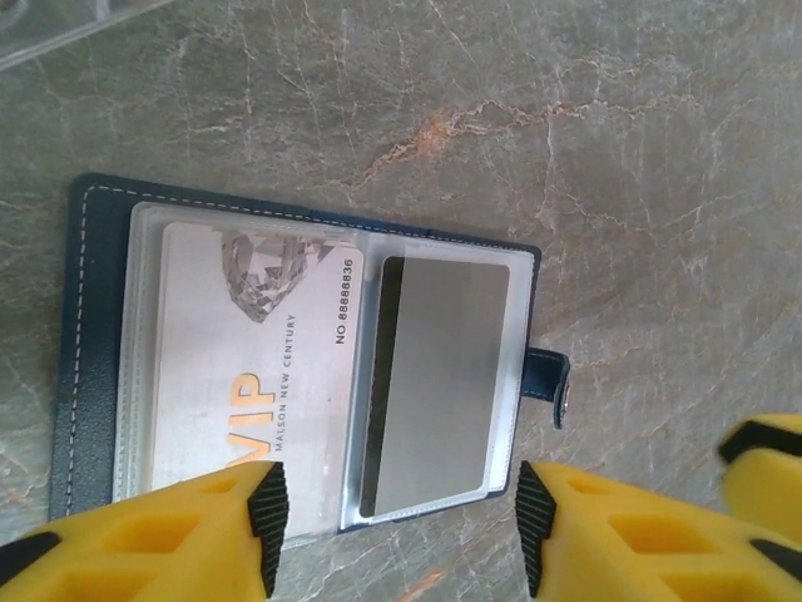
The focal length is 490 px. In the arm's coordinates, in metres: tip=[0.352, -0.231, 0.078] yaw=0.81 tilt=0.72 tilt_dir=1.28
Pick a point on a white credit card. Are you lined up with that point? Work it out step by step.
White credit card: pixel (260, 304)
Spot straight below the gripper: (280, 404)
Offset right in the picture ≈ -0.004 m
Offset up in the picture ≈ 0.028 m
Picture right, in the arm's axes = (cos(yaw), sin(yaw)) = (cos(0.81), sin(0.81)) = (0.689, 0.724)
Picture up, in the arm's axes = (-sin(yaw), cos(yaw)) = (-0.724, 0.689)
Move = offset right · picture right + offset up · picture up = -0.004 · (0.689, 0.724) + 0.028 · (-0.724, 0.689) = (-0.023, 0.016) m
Goal = tip + move = (0.352, -0.231) + (-0.023, 0.016) = (0.329, -0.215) m
Distance to move = √((-0.023)² + 0.016²) = 0.028 m
Lined up (within 0.02 m)? 0.028 ≥ 0.02, so no
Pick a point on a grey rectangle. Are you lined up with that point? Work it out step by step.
Grey rectangle: pixel (453, 301)
Spot straight below the gripper: (280, 404)
Offset right in the picture ≈ 0.064 m
Offset up in the picture ≈ 0.022 m
Picture right, in the arm's axes = (cos(yaw), sin(yaw)) = (cos(0.81), sin(0.81)) = (0.689, 0.724)
Picture up, in the arm's axes = (-sin(yaw), cos(yaw)) = (-0.724, 0.689)
Move = offset right · picture right + offset up · picture up = 0.064 · (0.689, 0.724) + 0.022 · (-0.724, 0.689) = (0.028, 0.061) m
Goal = tip + move = (0.352, -0.231) + (0.028, 0.061) = (0.380, -0.170) m
Distance to move = √(0.028² + 0.061²) = 0.067 m
Lined up (within 0.02 m)? 0.067 ≥ 0.02, so no
